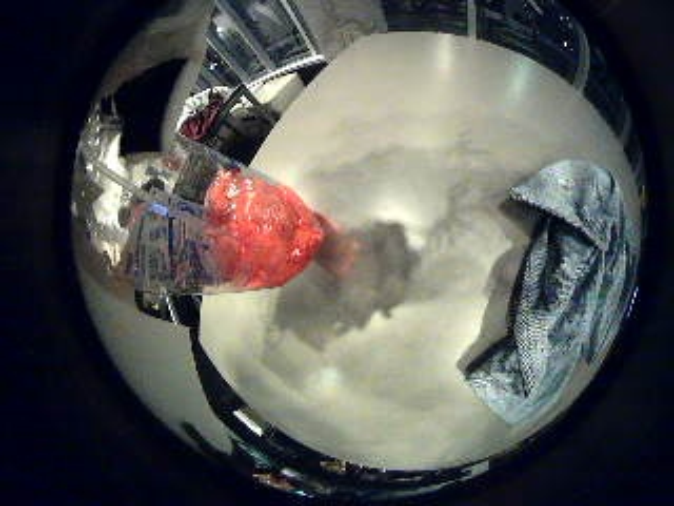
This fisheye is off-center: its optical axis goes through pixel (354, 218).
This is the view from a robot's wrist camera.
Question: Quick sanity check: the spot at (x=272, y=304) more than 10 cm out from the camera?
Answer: yes

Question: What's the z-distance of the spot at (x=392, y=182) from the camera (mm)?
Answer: 154

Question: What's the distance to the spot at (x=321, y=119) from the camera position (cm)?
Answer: 22.1

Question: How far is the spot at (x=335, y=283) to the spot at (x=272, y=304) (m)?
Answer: 0.088

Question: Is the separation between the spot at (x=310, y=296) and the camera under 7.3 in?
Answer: yes

